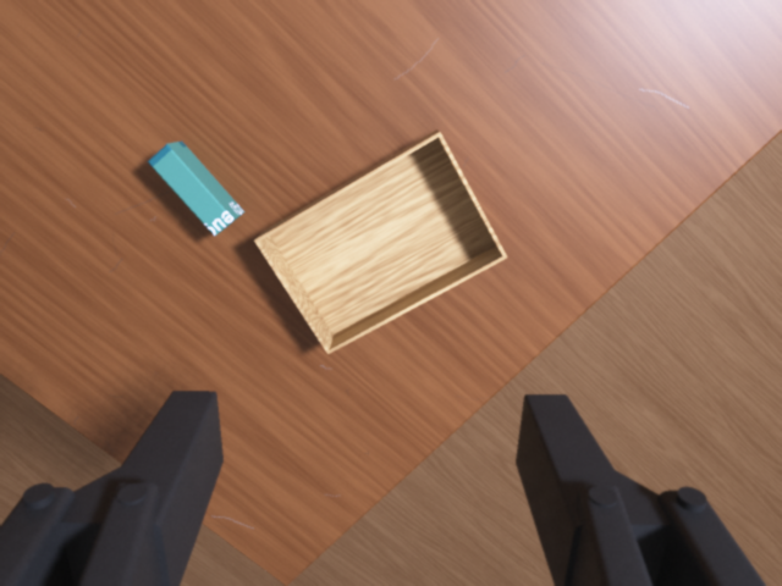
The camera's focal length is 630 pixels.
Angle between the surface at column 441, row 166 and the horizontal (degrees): 0
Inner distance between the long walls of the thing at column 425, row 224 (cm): 7.1
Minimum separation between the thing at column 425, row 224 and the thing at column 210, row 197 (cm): 1.5
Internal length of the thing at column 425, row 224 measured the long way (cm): 10.8
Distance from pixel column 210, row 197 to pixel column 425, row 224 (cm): 11.7
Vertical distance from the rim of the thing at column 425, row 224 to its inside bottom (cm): 2.5
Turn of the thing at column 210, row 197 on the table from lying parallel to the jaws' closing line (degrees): 50
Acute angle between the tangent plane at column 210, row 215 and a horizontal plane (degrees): 0
